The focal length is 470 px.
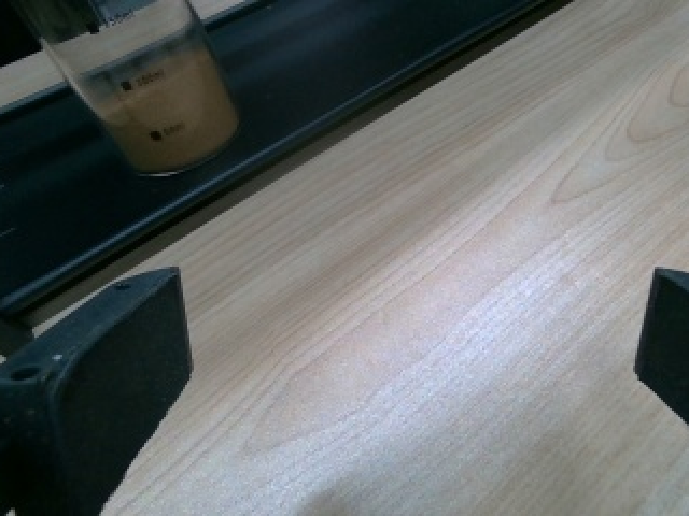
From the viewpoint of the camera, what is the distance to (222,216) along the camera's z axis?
0.180 metres

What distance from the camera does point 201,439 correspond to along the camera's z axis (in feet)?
0.392

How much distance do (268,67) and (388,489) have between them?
206 millimetres

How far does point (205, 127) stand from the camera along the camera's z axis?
0.181 meters

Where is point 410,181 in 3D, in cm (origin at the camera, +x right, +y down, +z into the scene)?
(2.4, -2.8, 17.1)

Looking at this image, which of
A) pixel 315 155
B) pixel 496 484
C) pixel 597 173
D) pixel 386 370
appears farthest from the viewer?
pixel 315 155

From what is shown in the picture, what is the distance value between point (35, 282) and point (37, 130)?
13.0cm

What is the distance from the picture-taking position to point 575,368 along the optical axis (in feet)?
0.364

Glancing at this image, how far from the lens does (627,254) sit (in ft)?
0.426

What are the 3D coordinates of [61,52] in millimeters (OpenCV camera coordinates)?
(-93, -68, 156)

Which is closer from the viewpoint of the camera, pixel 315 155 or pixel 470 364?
pixel 470 364

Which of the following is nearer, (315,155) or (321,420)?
(321,420)

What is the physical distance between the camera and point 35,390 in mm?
55

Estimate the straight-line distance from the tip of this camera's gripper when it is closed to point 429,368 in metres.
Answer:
0.024

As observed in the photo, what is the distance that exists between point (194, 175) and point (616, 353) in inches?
5.98

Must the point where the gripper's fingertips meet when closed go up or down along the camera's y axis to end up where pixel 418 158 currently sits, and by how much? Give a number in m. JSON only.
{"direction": "up", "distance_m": 0.045}

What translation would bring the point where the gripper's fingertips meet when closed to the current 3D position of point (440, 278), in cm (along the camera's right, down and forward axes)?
(1.4, -0.1, 2.7)

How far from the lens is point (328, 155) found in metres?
0.192

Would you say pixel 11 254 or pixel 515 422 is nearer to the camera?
pixel 515 422

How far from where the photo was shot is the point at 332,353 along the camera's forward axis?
129mm

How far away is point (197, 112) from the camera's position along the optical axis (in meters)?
0.176

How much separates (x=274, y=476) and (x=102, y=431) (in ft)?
0.182

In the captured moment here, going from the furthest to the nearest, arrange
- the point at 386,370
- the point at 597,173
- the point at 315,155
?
the point at 315,155 → the point at 597,173 → the point at 386,370

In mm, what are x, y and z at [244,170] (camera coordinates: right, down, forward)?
(-38, -33, 177)

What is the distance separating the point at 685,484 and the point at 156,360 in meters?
0.103

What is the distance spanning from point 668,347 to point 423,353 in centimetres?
5.9

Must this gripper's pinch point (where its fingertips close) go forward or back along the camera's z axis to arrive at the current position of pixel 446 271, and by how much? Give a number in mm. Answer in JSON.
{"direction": "forward", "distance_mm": 28}
